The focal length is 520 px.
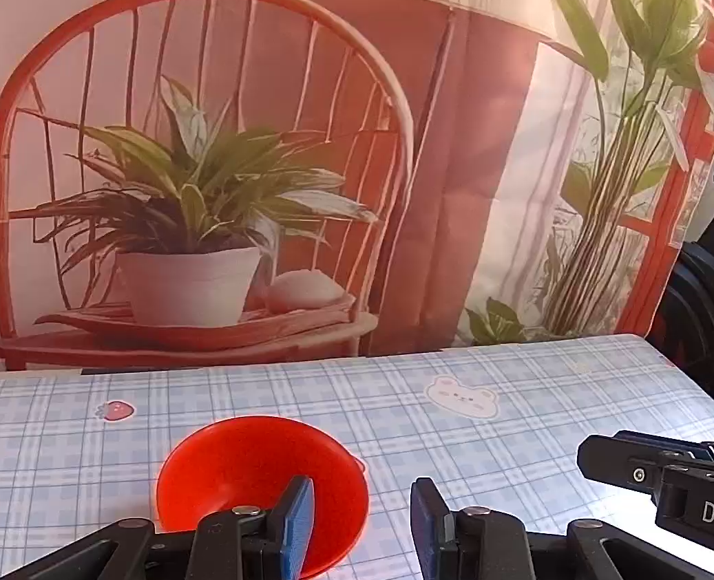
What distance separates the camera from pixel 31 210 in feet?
1.325

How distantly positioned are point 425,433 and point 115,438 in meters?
0.245

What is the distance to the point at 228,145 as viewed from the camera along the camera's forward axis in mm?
445

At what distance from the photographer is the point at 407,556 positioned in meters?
0.296

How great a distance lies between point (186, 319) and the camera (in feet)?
1.683

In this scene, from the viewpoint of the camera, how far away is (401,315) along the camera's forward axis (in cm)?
63.6

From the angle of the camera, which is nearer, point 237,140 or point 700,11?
point 237,140

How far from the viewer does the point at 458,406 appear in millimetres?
438

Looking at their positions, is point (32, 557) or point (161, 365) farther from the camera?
point (161, 365)

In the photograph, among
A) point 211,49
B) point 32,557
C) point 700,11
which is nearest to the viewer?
point 32,557

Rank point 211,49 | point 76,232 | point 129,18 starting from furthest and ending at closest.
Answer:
1. point 76,232
2. point 211,49
3. point 129,18

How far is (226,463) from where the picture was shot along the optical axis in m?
0.300

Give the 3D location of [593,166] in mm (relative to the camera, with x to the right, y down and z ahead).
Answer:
(295, -165, 591)

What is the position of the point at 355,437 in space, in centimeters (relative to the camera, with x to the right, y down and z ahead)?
(-0.1, 11.3, 38.7)

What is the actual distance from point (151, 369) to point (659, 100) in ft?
2.312

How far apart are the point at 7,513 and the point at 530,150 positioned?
1.980ft

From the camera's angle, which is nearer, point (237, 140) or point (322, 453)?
point (322, 453)

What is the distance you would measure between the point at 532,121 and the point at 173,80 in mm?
373

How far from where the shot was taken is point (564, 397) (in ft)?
1.539

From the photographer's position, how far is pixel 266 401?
1.344 ft

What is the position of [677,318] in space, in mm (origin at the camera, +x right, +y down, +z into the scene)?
(593, 33, 825)

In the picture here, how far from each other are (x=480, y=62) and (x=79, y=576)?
52.5 cm

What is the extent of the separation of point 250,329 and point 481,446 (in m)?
0.277
